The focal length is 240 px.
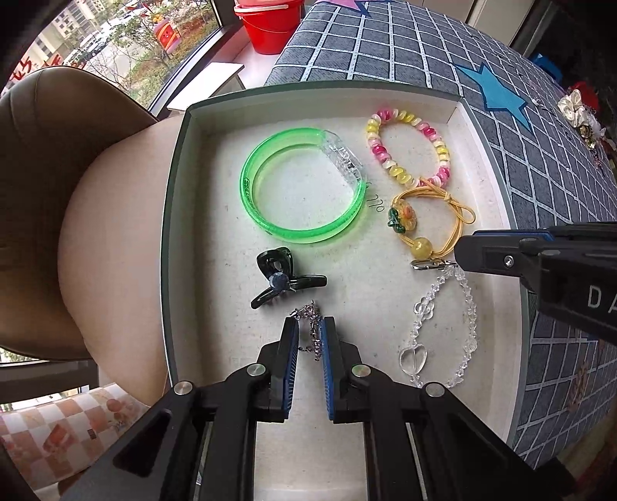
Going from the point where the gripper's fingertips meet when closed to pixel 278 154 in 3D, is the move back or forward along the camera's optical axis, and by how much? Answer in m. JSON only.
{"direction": "forward", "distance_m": 0.019}

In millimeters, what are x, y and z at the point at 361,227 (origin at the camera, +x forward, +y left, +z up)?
(140, -30, 22)

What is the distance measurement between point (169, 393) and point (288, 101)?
0.586ft

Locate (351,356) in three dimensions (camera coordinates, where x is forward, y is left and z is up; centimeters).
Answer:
(9.2, -1.6, -3.8)

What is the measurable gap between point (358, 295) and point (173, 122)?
42.2 cm

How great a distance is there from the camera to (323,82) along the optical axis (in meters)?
0.13

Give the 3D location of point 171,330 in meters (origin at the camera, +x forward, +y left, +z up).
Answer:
(0.107, 0.075, -0.036)

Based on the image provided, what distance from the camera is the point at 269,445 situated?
0.404ft

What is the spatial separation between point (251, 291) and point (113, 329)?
0.31m

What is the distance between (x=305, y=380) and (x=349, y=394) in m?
0.06

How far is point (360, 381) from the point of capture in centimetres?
7.3

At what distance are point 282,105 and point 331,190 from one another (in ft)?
0.24

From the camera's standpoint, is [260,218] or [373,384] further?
[260,218]

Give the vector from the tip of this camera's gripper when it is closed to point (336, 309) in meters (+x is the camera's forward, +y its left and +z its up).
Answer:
(0.003, -0.014, 0.008)

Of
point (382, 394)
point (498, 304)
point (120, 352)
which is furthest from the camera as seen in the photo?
point (120, 352)

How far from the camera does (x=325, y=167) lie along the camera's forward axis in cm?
14.7

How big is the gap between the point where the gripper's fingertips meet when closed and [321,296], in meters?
0.02

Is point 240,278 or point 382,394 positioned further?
point 240,278

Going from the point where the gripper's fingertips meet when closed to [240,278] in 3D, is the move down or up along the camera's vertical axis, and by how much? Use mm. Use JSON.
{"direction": "up", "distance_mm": 26}

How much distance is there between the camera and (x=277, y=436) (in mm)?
124

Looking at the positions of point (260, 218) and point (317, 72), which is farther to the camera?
point (317, 72)

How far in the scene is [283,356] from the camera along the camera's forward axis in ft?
0.29

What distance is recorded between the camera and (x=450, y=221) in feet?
0.46

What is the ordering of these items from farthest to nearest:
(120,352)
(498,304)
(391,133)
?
(120,352) → (391,133) → (498,304)

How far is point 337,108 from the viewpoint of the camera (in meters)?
0.15

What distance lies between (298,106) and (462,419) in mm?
194

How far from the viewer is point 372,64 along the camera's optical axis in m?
0.17
